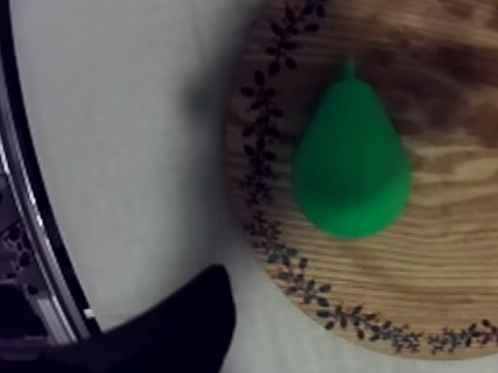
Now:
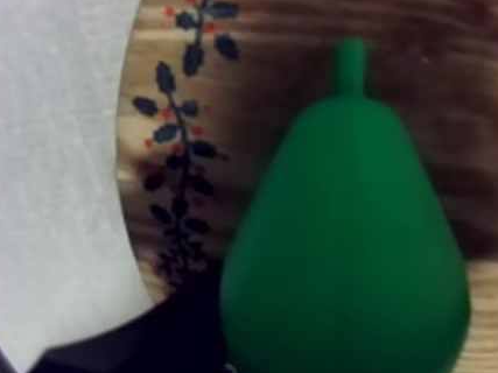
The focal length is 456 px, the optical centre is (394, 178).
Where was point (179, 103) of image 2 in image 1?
[265, 89]
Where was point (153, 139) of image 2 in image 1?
[250, 108]
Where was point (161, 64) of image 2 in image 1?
[257, 71]
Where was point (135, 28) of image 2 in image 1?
[244, 53]
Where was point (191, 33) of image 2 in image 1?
[273, 56]
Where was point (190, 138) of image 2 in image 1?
[270, 107]
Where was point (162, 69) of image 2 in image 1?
[258, 73]
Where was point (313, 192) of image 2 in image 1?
[339, 113]
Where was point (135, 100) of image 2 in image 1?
[242, 89]
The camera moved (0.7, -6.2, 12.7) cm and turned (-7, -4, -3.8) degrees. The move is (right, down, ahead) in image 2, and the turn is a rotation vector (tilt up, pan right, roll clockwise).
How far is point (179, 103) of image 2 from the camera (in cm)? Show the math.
In image 1: (265, 89)
Lens distortion: too large to triangulate
Depth ≈ 10.9 cm
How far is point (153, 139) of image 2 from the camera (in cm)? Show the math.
In image 1: (250, 108)
Lens distortion: too large to triangulate
Depth ≈ 11.2 cm
